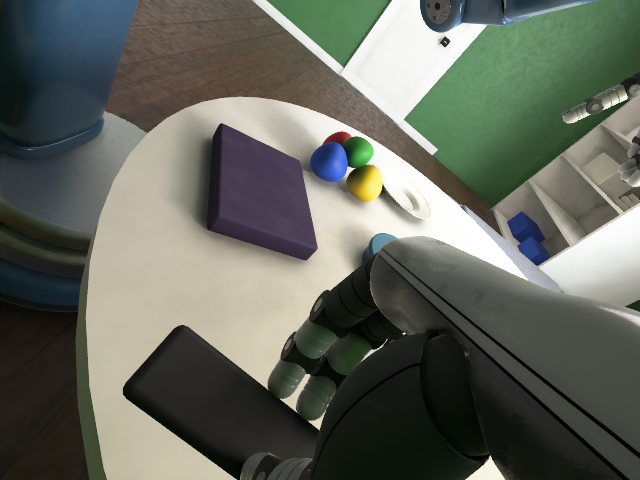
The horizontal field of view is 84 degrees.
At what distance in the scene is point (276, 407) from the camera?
225 mm

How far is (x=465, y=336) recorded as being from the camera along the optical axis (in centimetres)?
9.5

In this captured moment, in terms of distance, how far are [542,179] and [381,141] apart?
7.039 ft

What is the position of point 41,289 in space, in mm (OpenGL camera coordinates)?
(-663, -118, -853)

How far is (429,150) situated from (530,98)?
1214mm

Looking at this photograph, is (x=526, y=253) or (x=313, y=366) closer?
(x=313, y=366)

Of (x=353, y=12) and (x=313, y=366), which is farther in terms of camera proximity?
(x=353, y=12)

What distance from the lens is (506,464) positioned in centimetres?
7.8

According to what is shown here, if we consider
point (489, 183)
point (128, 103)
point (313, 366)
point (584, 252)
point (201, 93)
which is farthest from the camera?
point (489, 183)

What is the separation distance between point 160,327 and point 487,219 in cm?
449.7

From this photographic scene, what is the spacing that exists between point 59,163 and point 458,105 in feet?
14.224

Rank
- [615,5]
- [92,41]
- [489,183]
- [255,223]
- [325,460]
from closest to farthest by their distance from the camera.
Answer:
[325,460]
[255,223]
[92,41]
[615,5]
[489,183]

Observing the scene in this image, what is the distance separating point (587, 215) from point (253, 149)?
5.097m

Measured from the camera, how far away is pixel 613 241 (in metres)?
3.038

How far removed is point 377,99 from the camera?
4.394 m

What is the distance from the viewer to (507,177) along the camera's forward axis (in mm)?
4607

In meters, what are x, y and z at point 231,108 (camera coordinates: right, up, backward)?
(-0.175, 0.260, -0.709)

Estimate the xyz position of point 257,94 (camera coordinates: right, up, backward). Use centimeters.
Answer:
(-45.5, 105.8, -260.5)

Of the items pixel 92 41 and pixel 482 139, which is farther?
pixel 482 139

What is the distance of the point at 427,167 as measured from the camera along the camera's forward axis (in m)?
4.138

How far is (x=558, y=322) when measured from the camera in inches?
3.13

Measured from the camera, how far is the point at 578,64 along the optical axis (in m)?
3.818

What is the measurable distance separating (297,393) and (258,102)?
63.6 centimetres
